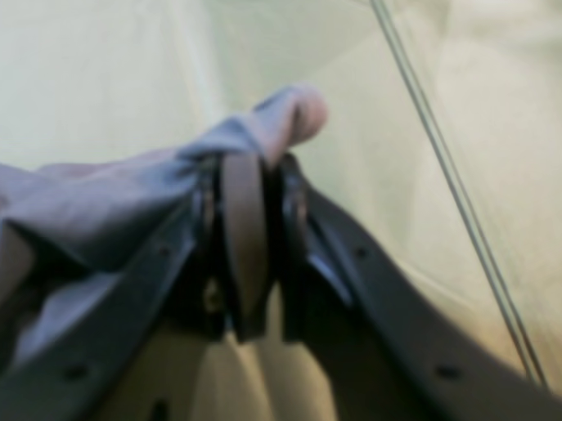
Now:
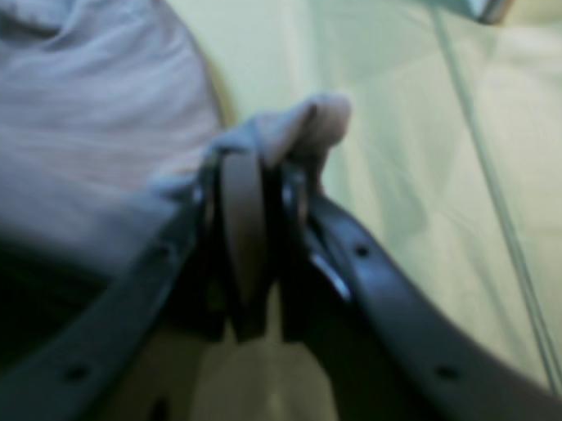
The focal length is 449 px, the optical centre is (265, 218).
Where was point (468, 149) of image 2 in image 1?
[430, 170]
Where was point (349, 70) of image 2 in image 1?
[262, 77]
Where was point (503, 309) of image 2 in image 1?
hidden
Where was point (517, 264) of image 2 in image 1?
[514, 333]
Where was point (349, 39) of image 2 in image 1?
[258, 31]
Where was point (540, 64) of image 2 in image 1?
[509, 30]
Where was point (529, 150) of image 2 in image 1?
[510, 159]
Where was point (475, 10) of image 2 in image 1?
out of view
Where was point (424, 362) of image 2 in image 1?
on the gripper
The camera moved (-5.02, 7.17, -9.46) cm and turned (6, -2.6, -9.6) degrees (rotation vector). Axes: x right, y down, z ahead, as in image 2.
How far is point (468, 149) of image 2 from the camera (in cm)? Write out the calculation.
Match in image 1: (430, 170)
Lens distortion: small
Without the rotation = (430, 170) rotated by (-6, 2.6, 9.6) degrees = (455, 247)
Disparity in y = 247 - 149 = 98 px
Pixels from centre = 247 - 218 = 29 px
Depth = (focal length · move down - pixels from centre · move ahead) / disparity = (449 · 7.17 - 29 · (-9.46)) / 98 = (3219.33 - (-274.34)) / 98 = 3493.67 / 98 = 35.6 cm
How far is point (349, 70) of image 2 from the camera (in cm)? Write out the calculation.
Match in image 1: (262, 77)
Lens distortion: small
Without the rotation = (262, 77) rotated by (-6, 2.6, 9.6) degrees = (301, 130)
Disparity in y = 130 - 70 = 60 px
Pixels from centre = 130 - 218 = -88 px
Depth = (focal length · move down - pixels from centre · move ahead) / disparity = (449 · 7.17 - (-88) · (-9.46)) / 60 = (3219.33 - 832.48) / 60 = 2386.85 / 60 = 39.8 cm
